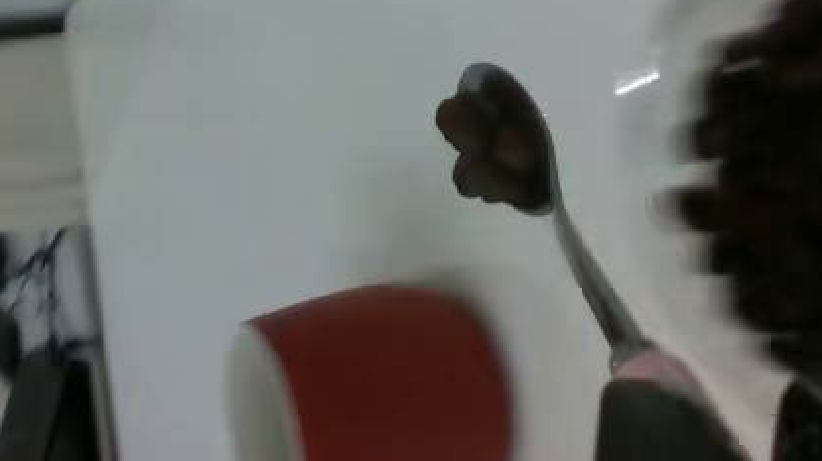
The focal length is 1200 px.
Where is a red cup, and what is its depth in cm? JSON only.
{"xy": [369, 391], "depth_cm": 41.6}
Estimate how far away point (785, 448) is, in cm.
12.4
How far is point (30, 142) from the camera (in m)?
1.09
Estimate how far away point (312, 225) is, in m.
0.59
